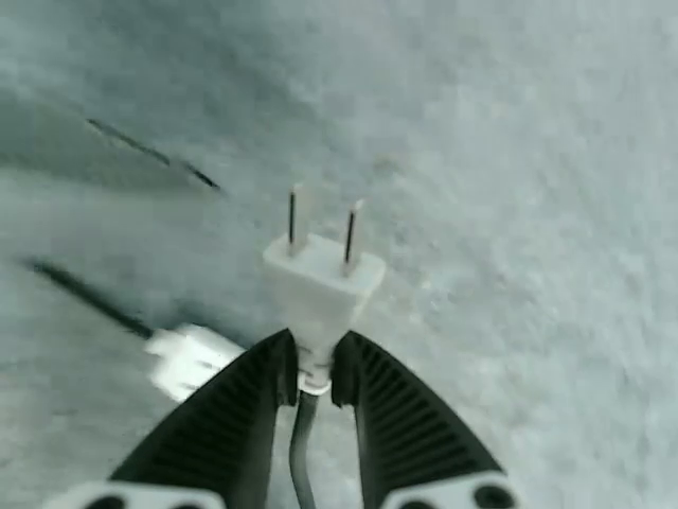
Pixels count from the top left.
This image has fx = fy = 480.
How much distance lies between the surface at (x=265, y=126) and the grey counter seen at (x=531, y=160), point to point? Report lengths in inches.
About 5 in.
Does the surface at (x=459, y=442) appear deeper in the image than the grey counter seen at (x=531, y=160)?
No.
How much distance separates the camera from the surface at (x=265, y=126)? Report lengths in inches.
About 8 in.
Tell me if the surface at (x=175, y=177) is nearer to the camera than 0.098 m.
No.
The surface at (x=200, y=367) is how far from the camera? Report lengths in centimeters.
About 22 cm.
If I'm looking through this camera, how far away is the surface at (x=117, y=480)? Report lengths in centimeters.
About 8 cm.
